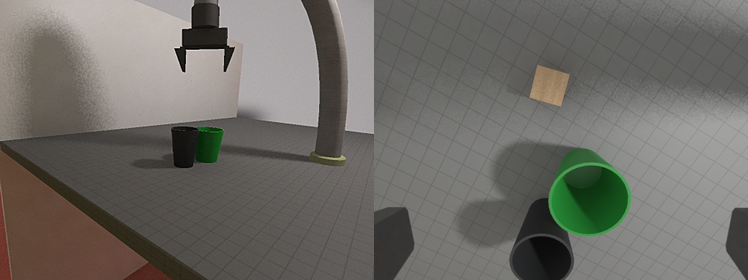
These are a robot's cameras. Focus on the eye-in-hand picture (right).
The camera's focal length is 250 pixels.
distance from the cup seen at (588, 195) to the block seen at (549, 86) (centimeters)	15
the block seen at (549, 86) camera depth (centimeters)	27
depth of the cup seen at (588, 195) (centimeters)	32
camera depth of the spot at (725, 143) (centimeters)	32
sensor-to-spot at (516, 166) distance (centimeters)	33
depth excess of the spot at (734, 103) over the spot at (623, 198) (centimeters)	5
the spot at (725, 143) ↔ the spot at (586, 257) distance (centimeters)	25
